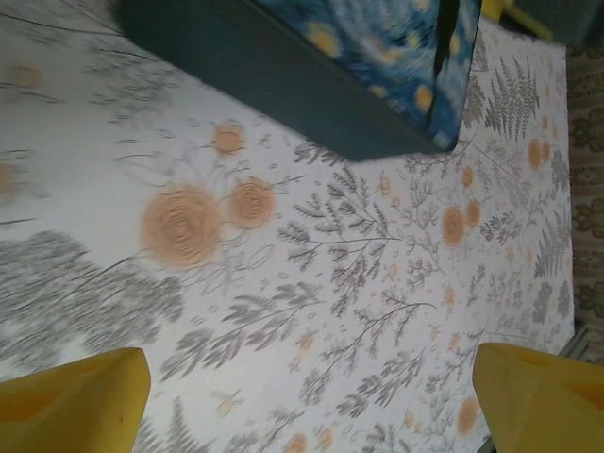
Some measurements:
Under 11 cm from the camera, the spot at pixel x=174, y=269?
no
